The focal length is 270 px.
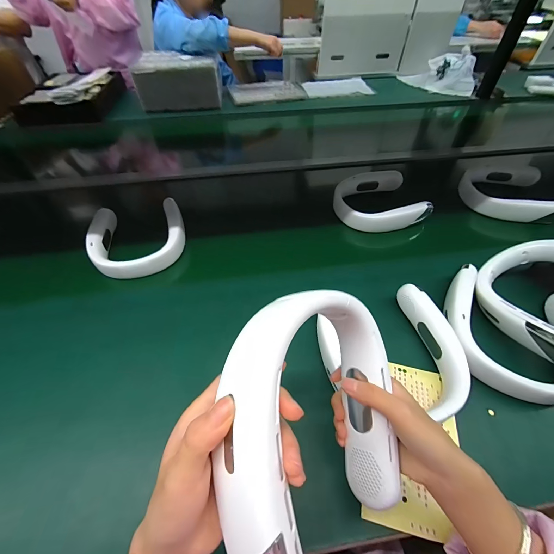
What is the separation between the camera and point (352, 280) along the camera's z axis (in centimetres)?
51.6

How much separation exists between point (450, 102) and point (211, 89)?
3.464 ft

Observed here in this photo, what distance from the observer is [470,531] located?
232mm

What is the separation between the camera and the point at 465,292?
43.2 centimetres

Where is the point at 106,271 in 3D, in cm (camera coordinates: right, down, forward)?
(-32.3, -1.1, 51.2)

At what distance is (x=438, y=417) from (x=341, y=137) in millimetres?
1830

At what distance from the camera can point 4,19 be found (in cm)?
120.8

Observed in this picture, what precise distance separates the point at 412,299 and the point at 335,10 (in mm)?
1449

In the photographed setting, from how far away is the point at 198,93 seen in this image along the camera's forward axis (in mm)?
1109

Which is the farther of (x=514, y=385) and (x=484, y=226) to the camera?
(x=484, y=226)

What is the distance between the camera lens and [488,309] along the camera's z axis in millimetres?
441

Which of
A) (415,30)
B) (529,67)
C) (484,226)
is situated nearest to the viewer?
(484,226)

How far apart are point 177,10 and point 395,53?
103.7 cm

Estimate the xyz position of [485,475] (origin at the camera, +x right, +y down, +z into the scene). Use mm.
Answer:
(179, 171, 233)

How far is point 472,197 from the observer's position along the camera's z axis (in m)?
0.671

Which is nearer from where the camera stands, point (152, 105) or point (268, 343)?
point (268, 343)

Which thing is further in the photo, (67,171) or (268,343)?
(67,171)

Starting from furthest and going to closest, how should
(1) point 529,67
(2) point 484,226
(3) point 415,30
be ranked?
(1) point 529,67
(3) point 415,30
(2) point 484,226

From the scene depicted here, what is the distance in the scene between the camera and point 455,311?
418 mm

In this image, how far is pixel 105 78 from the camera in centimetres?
121.8

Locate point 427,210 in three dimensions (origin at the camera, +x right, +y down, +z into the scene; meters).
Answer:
(0.344, -0.151, 0.620)

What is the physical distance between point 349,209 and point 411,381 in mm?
381

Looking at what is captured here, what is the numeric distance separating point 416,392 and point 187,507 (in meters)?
0.336
